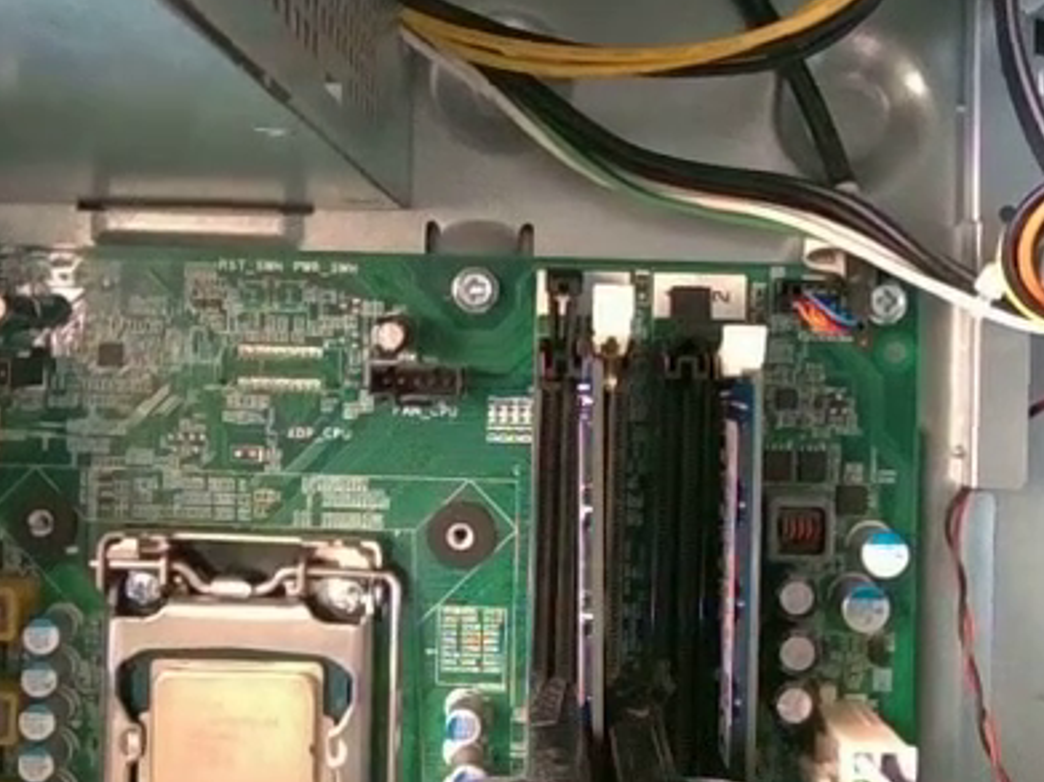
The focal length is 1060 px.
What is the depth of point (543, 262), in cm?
18.8
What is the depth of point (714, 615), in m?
0.168
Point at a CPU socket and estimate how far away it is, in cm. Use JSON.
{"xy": [233, 727], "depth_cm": 18.1}
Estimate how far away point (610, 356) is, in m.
0.170
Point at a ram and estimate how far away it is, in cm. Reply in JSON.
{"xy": [591, 513], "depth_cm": 16.7}
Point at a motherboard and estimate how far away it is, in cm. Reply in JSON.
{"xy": [295, 380], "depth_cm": 18.8}
